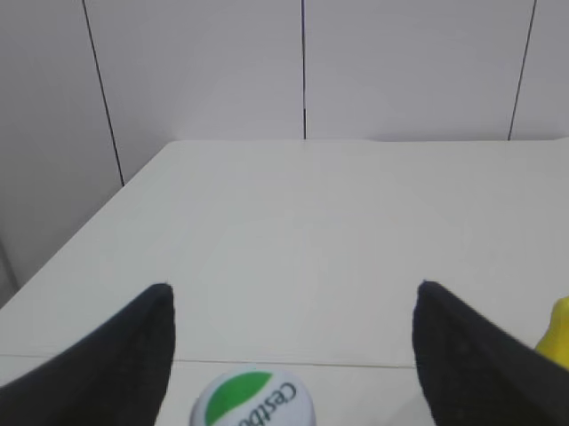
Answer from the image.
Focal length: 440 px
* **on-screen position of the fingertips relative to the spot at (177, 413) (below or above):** above
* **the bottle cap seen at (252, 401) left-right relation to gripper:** left
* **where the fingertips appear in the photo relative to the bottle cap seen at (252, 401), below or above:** above
